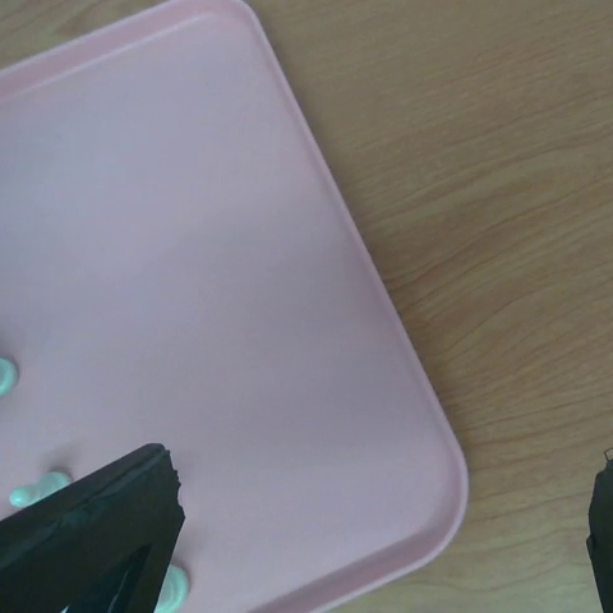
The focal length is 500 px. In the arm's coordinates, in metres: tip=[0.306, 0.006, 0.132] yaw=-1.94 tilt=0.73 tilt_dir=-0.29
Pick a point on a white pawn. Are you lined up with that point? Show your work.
White pawn: pixel (19, 494)
Where the gripper would land if lowered vertically: (408, 464)
Gap right in the image ≈ -0.168 m
Gap up in the image ≈ -0.016 m
Image right, in the arm's axes = (cos(yaw), sin(yaw)) = (cos(-1.94), sin(-1.94)) = (-0.361, -0.933)
Image up, in the arm's axes = (-sin(yaw), cos(yaw)) = (0.933, -0.361)
Move = gap right × image right + gap up × image up = -0.168 × (-0.361, -0.933) + (-0.016) × (0.933, -0.361) = (0.046, 0.163) m
Target = tip + move = (0.306, 0.006) + (0.046, 0.163) = (0.352, 0.169) m
Length of the move = √(0.046² + 0.163²) = 0.169 m
Lined up (within 0.02 m)? 0.169 ≥ 0.02, so no
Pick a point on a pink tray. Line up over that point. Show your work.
Pink tray: pixel (179, 286)
Where the gripper would land if lowered vertically: (408, 464)
Gap right in the image ≈ -0.109 m
Gap up in the image ≈ 0.079 m
Image right, in the arm's axes = (cos(yaw), sin(yaw)) = (cos(-1.94), sin(-1.94)) = (-0.361, -0.933)
Image up, in the arm's axes = (-sin(yaw), cos(yaw)) = (0.933, -0.361)
Move = gap right × image right + gap up × image up = -0.109 × (-0.361, -0.933) + 0.079 × (0.933, -0.361) = (0.113, 0.073) m
Target = tip + move = (0.306, 0.006) + (0.113, 0.073) = (0.419, 0.079) m
Length of the move = √(0.113² + 0.073²) = 0.135 m
Lined up already (within 0.02 m)? 0.135 ≥ 0.02, so no
